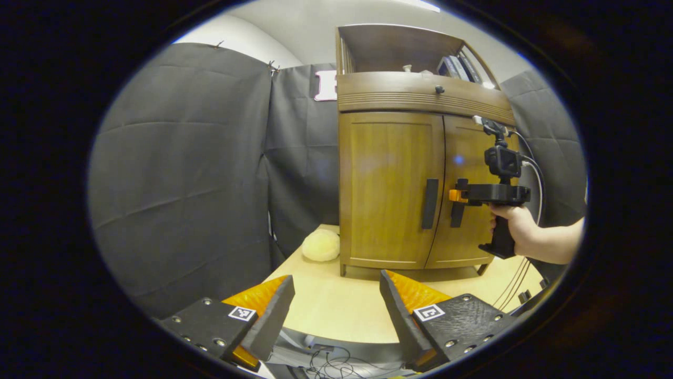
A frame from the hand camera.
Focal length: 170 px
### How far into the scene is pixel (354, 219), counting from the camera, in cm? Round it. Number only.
42

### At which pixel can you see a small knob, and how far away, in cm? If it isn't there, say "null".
(438, 89), 27 centimeters

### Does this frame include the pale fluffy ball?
yes

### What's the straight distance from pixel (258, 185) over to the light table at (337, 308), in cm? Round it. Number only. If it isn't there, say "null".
70

